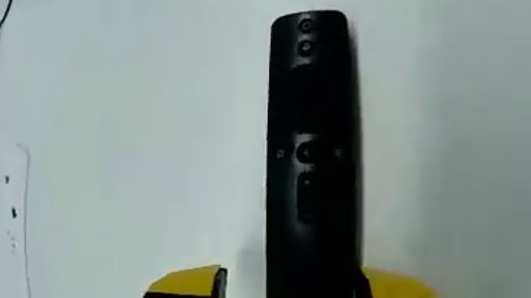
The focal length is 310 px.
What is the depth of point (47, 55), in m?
0.210
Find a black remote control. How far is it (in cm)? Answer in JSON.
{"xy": [313, 259], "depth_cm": 11.6}
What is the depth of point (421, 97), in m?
0.137
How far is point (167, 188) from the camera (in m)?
0.155
